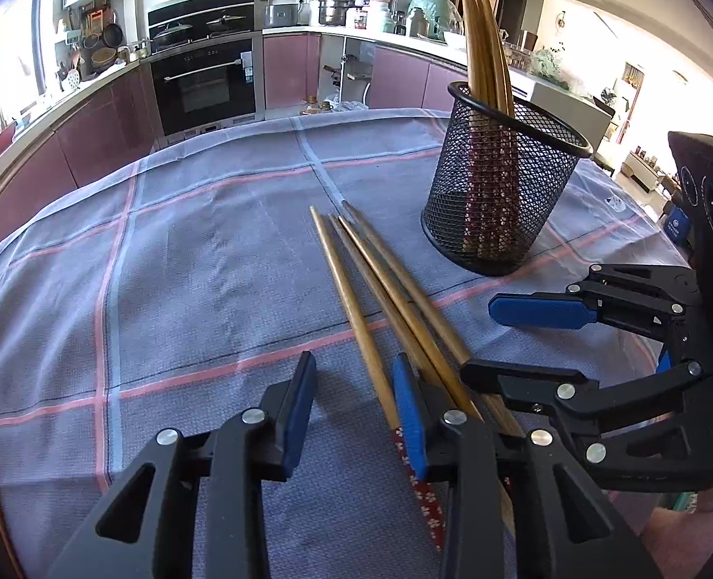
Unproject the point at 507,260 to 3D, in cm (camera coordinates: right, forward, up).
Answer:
(9.6, 16.8, 1.8)

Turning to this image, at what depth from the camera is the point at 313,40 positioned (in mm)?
1520

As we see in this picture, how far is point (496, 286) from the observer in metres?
0.170

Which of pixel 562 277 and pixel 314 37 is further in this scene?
pixel 314 37

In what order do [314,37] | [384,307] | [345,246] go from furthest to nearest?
[314,37]
[345,246]
[384,307]

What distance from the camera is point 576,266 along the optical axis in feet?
0.623

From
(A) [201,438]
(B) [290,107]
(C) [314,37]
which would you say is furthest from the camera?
(B) [290,107]

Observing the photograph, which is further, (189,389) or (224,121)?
(224,121)

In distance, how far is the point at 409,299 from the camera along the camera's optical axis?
15.9 centimetres

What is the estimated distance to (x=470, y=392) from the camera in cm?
12.6

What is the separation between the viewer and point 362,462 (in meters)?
0.105

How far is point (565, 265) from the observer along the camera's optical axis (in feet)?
0.619

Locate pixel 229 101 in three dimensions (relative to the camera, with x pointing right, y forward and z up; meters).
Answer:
(-0.957, 1.729, 1.422)

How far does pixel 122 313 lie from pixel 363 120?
11.41 inches

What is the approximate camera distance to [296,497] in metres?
0.093

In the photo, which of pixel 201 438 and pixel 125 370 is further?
pixel 125 370

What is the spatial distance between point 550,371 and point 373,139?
0.852 ft

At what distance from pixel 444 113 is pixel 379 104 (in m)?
1.051

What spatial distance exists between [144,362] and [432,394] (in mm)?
135

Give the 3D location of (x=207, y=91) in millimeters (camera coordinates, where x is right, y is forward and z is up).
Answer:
(-1094, 1578, 1450)

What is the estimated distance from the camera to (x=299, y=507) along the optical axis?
0.295 feet

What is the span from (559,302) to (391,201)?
0.454 feet

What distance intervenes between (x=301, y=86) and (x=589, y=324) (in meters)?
2.437
